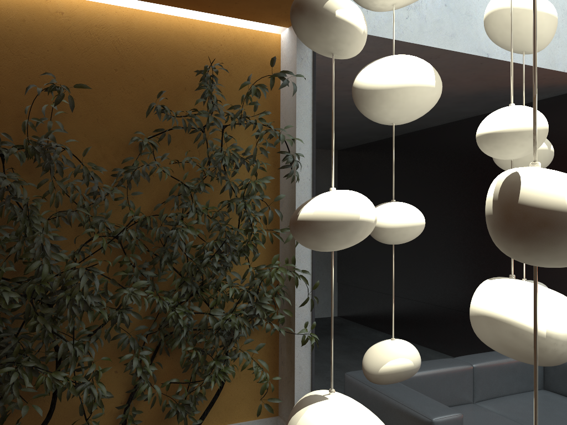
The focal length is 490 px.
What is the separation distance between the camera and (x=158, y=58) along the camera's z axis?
119 inches

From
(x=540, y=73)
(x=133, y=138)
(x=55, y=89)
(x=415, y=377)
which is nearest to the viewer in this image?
(x=55, y=89)

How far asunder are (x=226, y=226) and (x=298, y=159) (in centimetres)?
60

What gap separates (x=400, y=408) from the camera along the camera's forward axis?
2864mm

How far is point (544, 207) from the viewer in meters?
0.26

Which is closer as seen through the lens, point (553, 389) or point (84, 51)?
point (84, 51)

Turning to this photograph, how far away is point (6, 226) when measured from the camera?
101 inches

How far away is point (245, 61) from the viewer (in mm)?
3256

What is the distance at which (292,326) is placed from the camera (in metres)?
3.14

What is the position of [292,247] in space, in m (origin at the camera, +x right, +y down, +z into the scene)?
(0.06, 0.22, 3.16)

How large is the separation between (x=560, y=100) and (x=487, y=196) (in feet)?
17.9

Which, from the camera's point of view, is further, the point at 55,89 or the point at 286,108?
the point at 286,108

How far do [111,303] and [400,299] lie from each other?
17.0 ft

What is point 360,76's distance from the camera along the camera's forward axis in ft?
2.20

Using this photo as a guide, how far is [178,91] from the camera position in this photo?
3.07 meters

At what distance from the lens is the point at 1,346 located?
249 centimetres

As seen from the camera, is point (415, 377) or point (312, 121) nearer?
point (312, 121)

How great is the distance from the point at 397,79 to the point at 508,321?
1.07 ft

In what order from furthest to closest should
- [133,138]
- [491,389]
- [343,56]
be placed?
1. [491,389]
2. [133,138]
3. [343,56]

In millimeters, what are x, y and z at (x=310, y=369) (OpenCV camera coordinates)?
(176, 1010, 3148)

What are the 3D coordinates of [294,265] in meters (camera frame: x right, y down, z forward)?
(0.07, 0.31, 2.85)

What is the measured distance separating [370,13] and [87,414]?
10.2 feet

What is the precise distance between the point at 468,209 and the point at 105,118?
4.59 m
